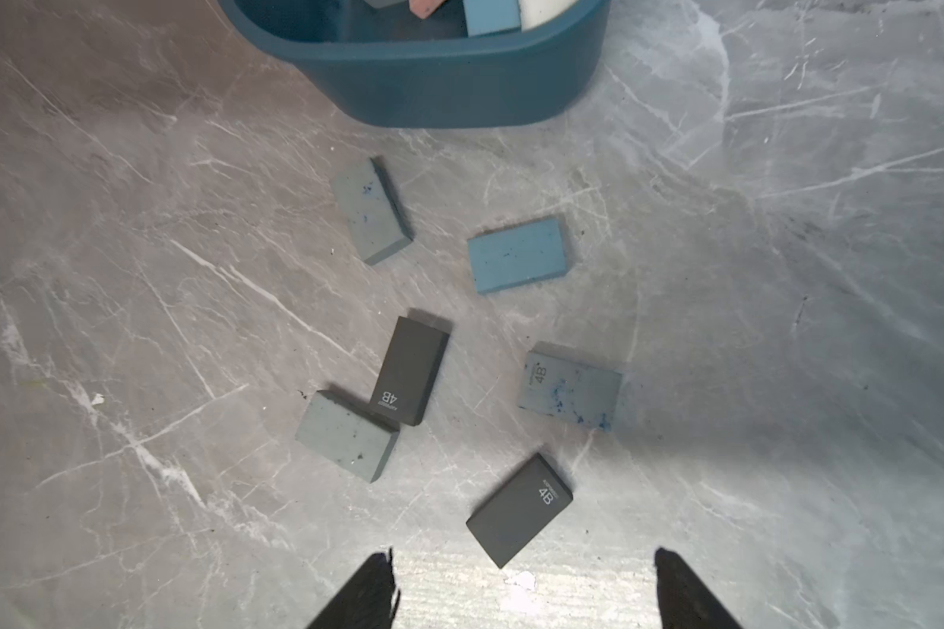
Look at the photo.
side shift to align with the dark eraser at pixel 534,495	0.4 centimeters to the right
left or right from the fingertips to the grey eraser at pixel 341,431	left
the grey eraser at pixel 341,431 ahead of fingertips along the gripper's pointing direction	9.2 centimeters
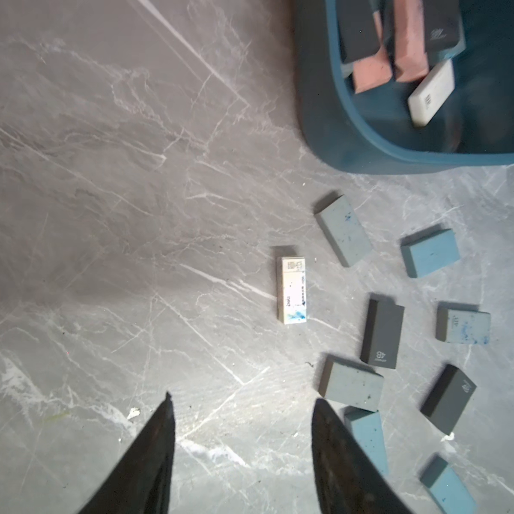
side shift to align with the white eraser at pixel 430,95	14.1 centimeters to the right
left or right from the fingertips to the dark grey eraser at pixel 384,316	right
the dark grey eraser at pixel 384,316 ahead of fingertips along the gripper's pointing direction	10.8 centimeters
